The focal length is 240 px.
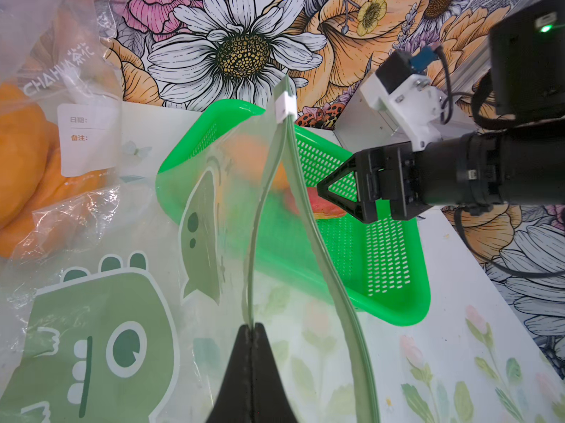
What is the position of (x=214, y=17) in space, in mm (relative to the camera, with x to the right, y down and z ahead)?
(-115, -306, 379)

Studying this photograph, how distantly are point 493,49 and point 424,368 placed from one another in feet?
1.306

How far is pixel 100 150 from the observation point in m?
0.228

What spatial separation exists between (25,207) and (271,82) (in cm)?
46.1

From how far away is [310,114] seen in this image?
0.619 m

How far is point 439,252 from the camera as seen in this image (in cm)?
57.0

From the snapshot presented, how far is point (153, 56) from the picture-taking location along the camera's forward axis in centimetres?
39.0

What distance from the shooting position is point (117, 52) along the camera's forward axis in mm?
364

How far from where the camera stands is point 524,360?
0.494 metres

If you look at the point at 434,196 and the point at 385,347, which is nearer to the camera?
the point at 434,196

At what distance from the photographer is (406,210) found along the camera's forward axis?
236 millimetres

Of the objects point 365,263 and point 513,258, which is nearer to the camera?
point 365,263

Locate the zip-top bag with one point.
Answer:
[216, 220]

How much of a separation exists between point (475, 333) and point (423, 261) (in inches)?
9.02

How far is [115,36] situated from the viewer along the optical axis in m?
0.344

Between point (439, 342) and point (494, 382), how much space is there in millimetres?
100

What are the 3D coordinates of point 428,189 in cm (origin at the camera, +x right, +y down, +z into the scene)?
(13.3, -2.0, 23.8)

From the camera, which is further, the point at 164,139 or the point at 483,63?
the point at 483,63
